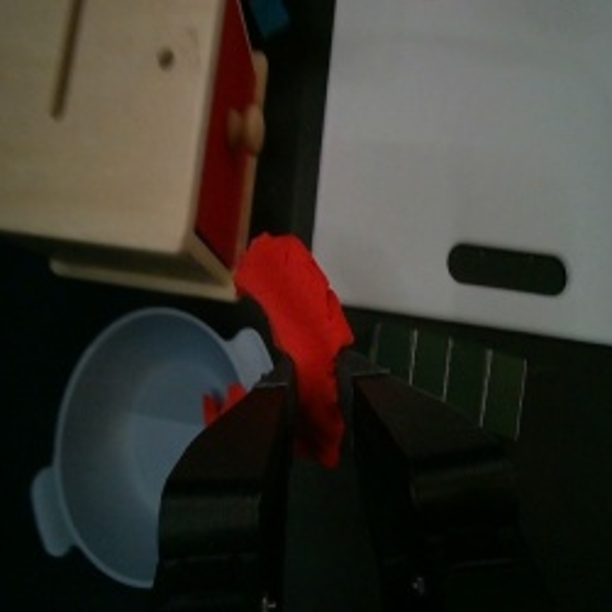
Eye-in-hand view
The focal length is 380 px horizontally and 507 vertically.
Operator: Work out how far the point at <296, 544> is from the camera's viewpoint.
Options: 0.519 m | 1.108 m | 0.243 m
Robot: 0.243 m
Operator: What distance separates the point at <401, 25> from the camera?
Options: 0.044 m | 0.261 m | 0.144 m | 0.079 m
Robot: 0.261 m
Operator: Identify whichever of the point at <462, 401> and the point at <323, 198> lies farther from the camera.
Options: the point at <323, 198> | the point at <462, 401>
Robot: the point at <323, 198>
